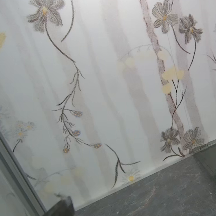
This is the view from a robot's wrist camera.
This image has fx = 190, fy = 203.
Where along the depth axis is pixel [119, 135], counting from the camera?
About 74.5 centimetres.
Where along the depth axis is pixel [40, 11], counting from the camera?
About 62.8 centimetres.
Where along the depth axis is pixel [9, 134], counting from the camera?
About 71.7 centimetres.
Where along the depth axis is pixel [148, 117], counting from the camera?
About 73.3 centimetres.
Where along the depth axis is pixel [105, 184], counting from the camera?
About 79.0 centimetres.
Where along the depth axis is pixel [156, 4], counting from the camera?
About 62.8 centimetres.
What's the range from the camera to pixel [194, 12]?
About 63.4 centimetres.
